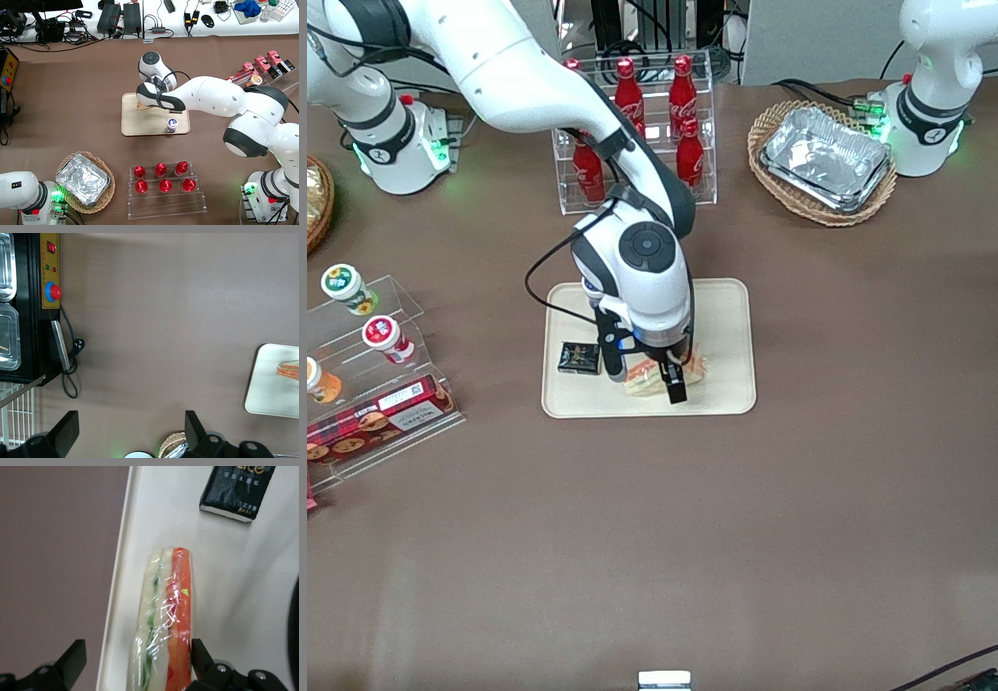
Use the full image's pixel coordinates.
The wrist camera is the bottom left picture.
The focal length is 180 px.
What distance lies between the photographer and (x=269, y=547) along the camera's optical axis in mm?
190

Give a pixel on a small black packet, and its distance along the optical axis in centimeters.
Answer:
[238, 489], 16.0 centimeters

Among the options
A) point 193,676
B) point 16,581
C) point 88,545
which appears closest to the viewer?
point 193,676

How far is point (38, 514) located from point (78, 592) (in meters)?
0.109

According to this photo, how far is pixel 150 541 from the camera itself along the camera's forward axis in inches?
8.12

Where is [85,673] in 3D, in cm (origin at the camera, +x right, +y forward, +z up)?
(-9.1, 24.9, -13.2)

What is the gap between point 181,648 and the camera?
0.143 meters

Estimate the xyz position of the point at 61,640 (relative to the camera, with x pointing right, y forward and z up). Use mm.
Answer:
(-124, 246, -86)

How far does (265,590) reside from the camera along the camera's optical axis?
19.8cm

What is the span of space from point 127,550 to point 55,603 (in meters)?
0.124

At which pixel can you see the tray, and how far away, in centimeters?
(224, 583), 20.3 centimeters

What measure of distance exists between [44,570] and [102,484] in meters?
0.131

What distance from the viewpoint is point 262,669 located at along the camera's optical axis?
21.1cm

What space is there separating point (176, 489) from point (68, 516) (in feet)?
0.431

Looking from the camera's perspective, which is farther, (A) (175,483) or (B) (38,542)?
(B) (38,542)

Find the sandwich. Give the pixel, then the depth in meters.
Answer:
(165,620), 0.152 meters

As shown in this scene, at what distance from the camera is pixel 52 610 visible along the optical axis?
24.1 centimetres

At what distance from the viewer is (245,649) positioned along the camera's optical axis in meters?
0.211

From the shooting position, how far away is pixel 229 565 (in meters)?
0.199

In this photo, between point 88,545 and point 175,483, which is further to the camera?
point 88,545
